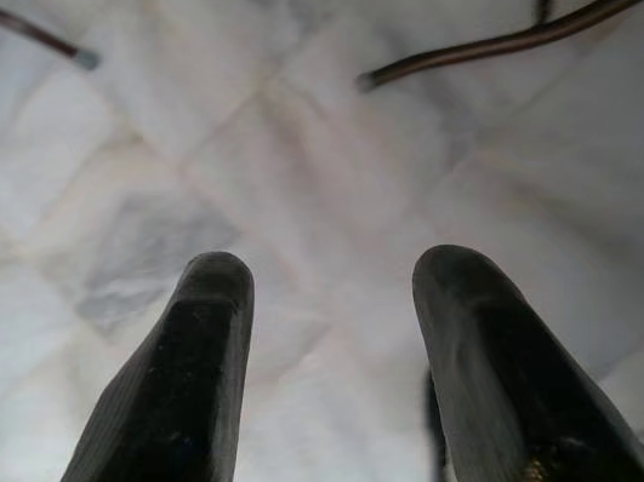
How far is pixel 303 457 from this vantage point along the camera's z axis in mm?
621

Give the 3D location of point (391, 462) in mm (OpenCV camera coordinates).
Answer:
(85, 275, 612)

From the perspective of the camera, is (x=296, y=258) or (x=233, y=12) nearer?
(x=296, y=258)

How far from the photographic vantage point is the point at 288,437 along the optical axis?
0.626 meters

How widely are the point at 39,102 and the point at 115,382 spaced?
0.857m

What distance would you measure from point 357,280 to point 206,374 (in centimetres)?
58.9

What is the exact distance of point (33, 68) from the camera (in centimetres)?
77.8

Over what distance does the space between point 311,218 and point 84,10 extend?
1.709 feet

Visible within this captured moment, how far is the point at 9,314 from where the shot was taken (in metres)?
0.710

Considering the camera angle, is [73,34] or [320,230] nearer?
[320,230]

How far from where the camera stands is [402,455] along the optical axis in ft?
2.006

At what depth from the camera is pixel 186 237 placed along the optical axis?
671mm

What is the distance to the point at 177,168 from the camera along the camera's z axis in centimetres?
70.4

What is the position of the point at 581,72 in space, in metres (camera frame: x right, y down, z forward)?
(0.406, -0.265, 0.793)

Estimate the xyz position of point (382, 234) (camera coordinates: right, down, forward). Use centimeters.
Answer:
(7.8, -0.9, 65.3)

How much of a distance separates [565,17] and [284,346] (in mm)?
483

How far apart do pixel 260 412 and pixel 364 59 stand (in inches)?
20.47

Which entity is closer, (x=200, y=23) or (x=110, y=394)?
(x=110, y=394)

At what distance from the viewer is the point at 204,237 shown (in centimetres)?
66.7

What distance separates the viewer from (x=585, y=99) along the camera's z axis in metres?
0.793

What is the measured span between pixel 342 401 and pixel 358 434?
0.045 m

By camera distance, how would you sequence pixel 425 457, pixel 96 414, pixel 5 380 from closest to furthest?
pixel 96 414 → pixel 425 457 → pixel 5 380

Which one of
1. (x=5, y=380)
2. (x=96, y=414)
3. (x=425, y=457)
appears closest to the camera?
(x=96, y=414)
